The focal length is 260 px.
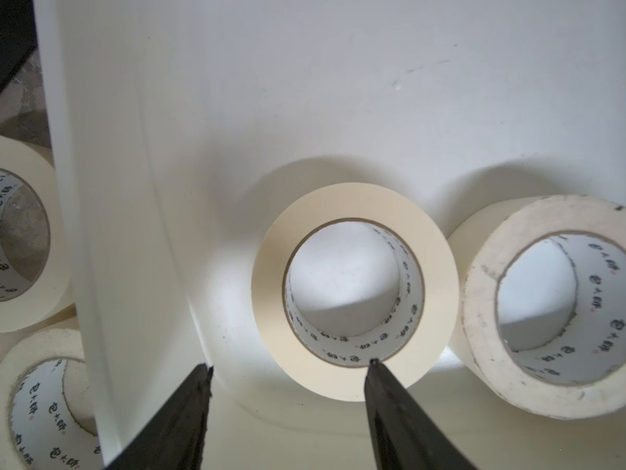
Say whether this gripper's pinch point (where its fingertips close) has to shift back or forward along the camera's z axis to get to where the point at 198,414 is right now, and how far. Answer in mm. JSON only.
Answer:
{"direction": "back", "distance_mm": 17}

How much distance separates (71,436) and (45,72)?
9.14 inches

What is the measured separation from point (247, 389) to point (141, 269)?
0.111m

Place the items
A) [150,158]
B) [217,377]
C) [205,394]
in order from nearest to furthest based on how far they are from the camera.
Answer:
[205,394]
[150,158]
[217,377]

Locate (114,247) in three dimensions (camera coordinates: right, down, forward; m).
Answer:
(-0.087, 0.005, 0.108)

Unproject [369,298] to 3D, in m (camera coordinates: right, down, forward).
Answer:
(0.038, 0.041, 0.188)

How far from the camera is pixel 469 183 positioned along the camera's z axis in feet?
0.610

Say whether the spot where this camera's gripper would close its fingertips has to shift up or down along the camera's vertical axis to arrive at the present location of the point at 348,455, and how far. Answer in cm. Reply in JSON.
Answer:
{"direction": "down", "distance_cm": 7.8}

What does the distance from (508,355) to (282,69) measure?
0.703 ft

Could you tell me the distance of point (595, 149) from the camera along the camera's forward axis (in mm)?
186

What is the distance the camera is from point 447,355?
0.190 meters

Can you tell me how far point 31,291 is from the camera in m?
0.152

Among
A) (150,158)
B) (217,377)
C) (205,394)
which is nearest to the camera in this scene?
(205,394)

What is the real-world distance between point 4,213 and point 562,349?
405 mm

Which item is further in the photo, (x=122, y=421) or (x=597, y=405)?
(x=597, y=405)

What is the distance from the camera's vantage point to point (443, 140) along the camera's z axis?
18.4 cm

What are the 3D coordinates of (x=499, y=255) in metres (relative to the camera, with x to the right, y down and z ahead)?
(0.101, 0.010, 0.151)

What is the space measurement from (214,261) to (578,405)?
22.6 centimetres

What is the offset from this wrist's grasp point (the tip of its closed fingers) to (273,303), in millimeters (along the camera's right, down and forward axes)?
(-16, -12, 55)

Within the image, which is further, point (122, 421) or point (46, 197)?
point (46, 197)

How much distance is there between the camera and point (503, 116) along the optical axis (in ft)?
0.605

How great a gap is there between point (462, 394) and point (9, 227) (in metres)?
0.350

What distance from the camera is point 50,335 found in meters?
0.153

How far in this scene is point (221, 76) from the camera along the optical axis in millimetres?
179

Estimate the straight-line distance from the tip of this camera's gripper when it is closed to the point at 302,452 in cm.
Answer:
10.3

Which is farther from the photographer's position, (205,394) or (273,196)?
(273,196)

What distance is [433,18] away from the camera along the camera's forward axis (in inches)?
7.09
